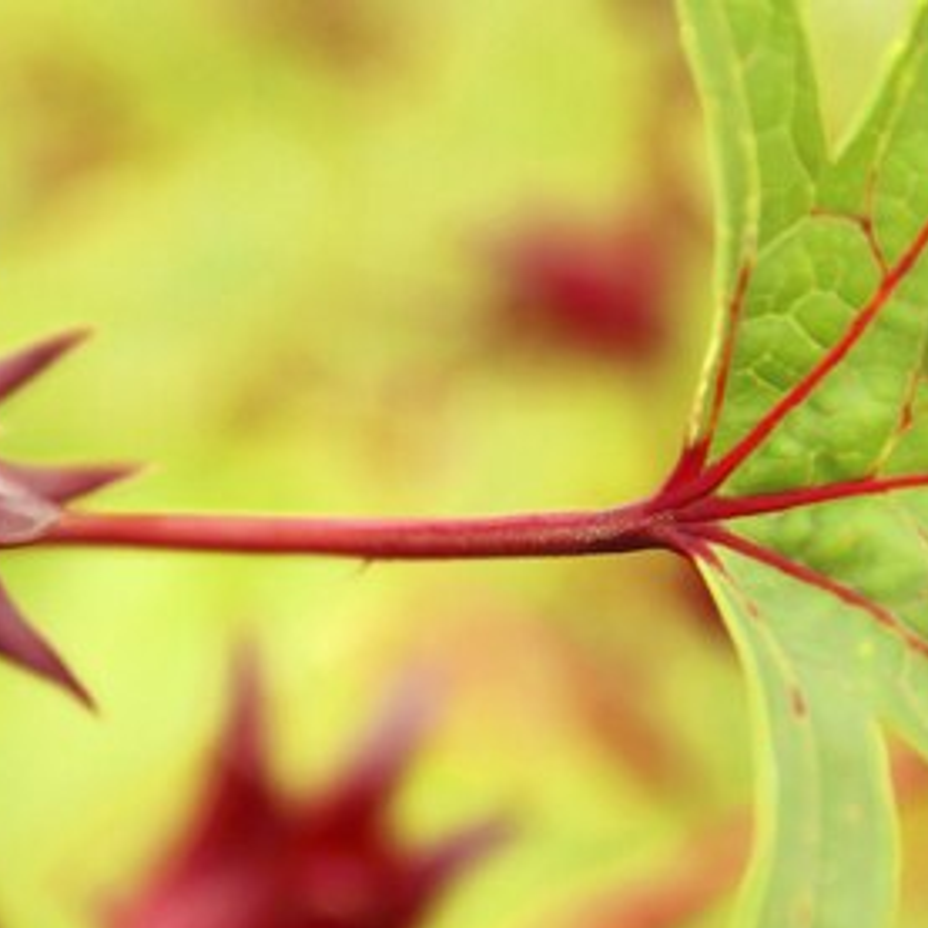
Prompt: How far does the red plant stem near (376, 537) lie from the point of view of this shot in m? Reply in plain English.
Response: Maybe 0.219 m.

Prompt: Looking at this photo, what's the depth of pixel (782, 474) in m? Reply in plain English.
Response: Roughly 0.225 m from the viewpoint.

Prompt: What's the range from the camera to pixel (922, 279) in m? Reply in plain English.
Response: Its depth is about 0.223 m.

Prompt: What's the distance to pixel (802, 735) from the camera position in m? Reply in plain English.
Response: Around 0.221 m.

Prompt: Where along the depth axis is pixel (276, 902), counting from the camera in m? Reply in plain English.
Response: Estimated at 0.332 m.

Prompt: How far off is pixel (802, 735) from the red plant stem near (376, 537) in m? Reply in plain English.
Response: I get 0.027 m.

